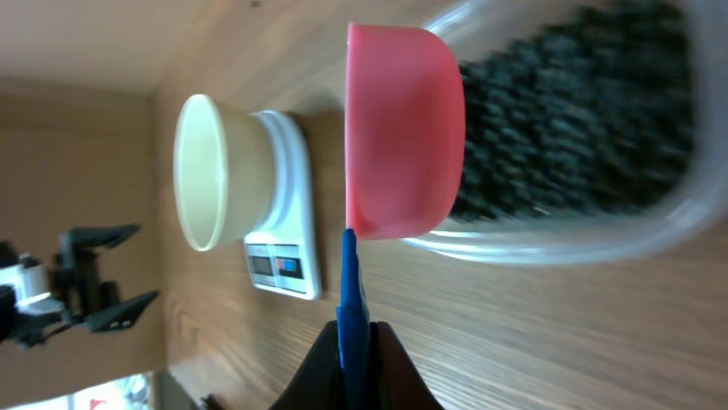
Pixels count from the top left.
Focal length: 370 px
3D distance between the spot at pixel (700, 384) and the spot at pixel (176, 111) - 0.93 m
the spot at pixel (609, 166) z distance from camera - 0.16 m
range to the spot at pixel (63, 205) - 0.92 m
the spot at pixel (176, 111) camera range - 0.83 m
